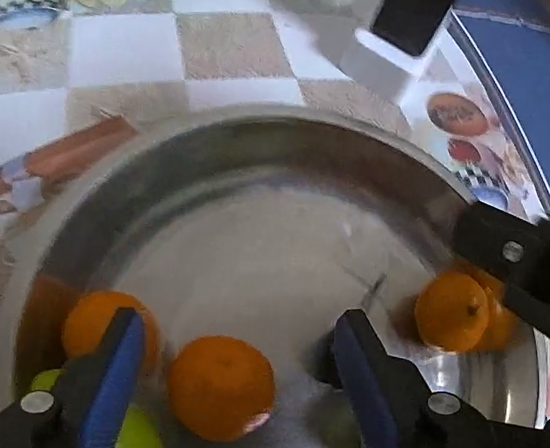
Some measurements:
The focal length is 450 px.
Is the surface at (272, 324) farther from the camera than the white block at (384, 63), or is it the other way around?
white block at (384, 63)
Which is closer to where the photo was taken from, the surface at (261, 445) or the steel bowl at (228, 154)?
surface at (261, 445)
Give an estimate of the distance between the surface at (272, 324) and the white block at (384, 63). Report lengths in centimeters. Digits only.
16.5
Quick one: depth of the surface at (168, 273) in centimeters? Digits only.
18.9
Distance from the steel bowl at (228, 154) to the surface at (261, 445) in centimeters? Digits only.
12.9
